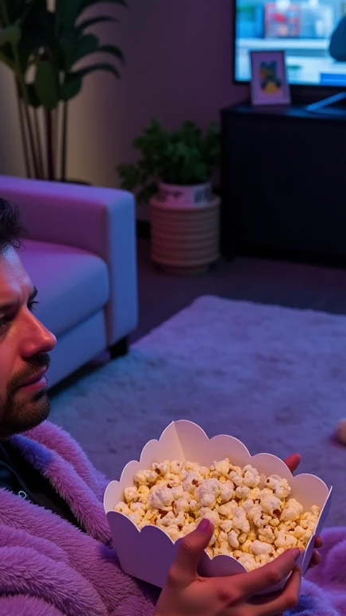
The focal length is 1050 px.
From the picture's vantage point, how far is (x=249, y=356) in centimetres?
356

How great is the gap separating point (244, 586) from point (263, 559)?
0.46 feet

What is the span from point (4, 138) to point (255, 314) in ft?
6.75

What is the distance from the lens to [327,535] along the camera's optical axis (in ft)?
6.08

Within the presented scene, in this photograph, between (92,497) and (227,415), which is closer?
(92,497)

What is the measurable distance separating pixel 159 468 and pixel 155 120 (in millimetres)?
3571

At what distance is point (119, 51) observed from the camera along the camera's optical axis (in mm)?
4618

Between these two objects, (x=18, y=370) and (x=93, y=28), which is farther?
(x=93, y=28)

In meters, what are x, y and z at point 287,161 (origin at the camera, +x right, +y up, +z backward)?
(0.48, 0.60, -4.39)

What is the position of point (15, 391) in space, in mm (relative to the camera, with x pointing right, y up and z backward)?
(-176, -93, -1163)

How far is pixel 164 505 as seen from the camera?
126 centimetres

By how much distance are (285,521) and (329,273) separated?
3.26 metres

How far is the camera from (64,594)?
1.07 meters

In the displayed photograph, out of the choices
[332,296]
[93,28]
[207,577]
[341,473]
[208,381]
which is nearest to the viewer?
[207,577]

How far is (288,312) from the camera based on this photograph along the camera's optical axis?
3.97 m

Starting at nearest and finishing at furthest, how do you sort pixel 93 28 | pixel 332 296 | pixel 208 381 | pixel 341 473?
pixel 341 473 < pixel 208 381 < pixel 332 296 < pixel 93 28

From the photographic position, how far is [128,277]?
3.53 m

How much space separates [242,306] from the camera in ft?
13.3

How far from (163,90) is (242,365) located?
6.33 ft

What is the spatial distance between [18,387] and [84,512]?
229 mm

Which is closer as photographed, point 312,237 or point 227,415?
point 227,415

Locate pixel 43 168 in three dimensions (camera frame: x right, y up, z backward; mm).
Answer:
(-619, 661, -5028)

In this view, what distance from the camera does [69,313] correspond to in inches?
125
